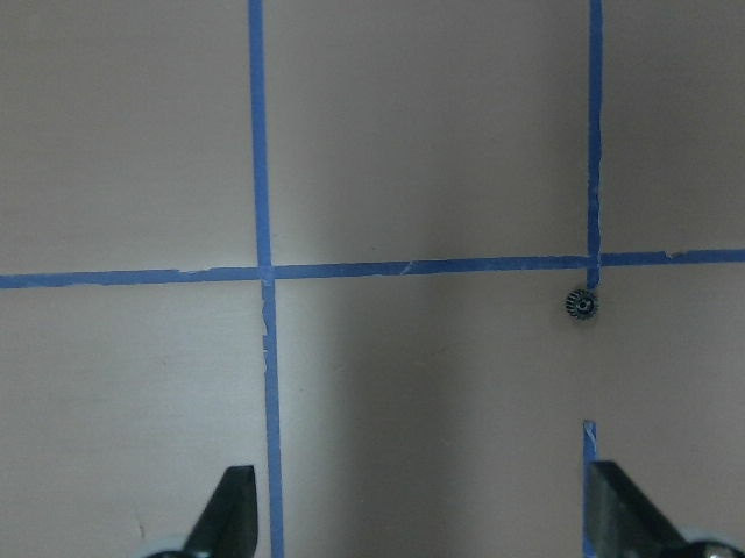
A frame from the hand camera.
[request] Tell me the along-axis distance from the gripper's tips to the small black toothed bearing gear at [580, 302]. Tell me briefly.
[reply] That'd be 24.7 centimeters.
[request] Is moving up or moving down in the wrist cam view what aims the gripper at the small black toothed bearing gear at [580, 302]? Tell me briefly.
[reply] Up from the camera's view.
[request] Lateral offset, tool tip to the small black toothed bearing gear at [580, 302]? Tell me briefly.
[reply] 13.8 centimeters right, approximately.
